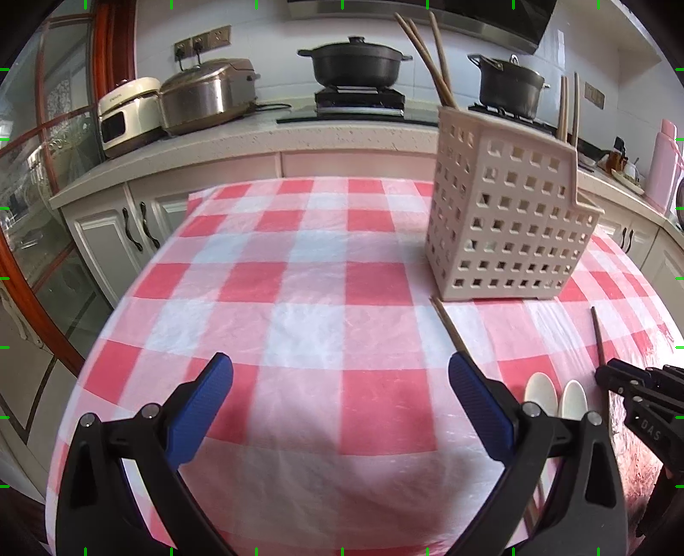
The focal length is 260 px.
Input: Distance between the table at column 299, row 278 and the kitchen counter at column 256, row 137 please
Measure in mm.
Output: 291 mm
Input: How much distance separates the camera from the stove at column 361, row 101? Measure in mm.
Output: 521 mm
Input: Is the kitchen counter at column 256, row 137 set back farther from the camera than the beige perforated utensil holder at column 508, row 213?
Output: Yes
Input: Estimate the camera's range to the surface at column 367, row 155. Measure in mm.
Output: 404 mm
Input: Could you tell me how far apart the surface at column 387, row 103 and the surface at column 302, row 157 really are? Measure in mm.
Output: 293 mm
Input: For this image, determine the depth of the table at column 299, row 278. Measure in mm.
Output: 236 mm
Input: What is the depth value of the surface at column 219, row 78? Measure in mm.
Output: 468 mm
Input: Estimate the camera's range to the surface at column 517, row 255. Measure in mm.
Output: 173 mm
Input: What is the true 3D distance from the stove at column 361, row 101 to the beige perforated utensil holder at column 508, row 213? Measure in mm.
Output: 536 mm
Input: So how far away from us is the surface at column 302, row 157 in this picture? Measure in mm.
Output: 414 mm
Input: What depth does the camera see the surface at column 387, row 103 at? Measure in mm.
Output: 518 mm
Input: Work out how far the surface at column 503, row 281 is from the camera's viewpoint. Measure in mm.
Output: 191 mm
